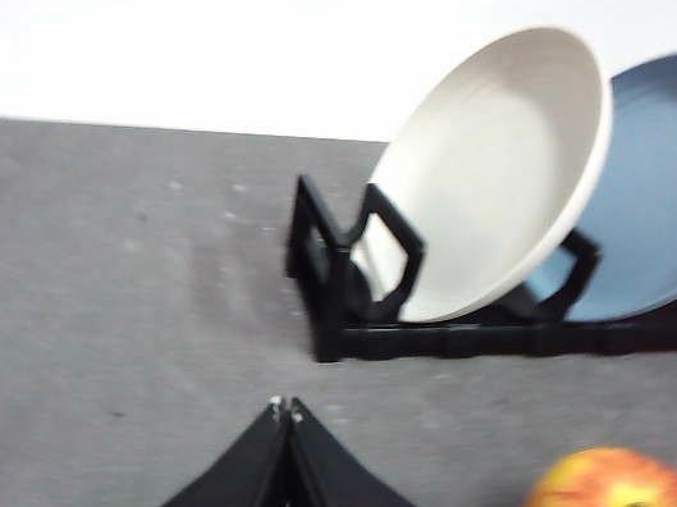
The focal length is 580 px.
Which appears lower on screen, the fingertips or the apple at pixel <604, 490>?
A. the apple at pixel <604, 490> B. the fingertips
A. the apple at pixel <604, 490>

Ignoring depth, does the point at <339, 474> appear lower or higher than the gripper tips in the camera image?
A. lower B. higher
A. lower

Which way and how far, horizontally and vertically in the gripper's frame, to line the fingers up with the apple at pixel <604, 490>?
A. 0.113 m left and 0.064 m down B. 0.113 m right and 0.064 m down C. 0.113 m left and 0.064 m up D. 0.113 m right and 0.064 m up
B. 0.113 m right and 0.064 m down

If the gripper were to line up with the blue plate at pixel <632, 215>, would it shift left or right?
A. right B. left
A. right

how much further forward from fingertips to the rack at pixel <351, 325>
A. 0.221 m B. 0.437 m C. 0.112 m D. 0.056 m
A. 0.221 m

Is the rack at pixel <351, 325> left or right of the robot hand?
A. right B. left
A. right

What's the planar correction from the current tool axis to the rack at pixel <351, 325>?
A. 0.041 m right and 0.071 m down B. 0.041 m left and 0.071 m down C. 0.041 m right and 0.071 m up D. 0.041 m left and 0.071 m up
A. 0.041 m right and 0.071 m down

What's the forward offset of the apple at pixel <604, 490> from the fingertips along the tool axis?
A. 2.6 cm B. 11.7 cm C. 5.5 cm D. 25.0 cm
C. 5.5 cm

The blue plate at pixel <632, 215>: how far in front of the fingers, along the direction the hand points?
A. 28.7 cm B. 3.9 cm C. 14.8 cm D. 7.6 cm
A. 28.7 cm

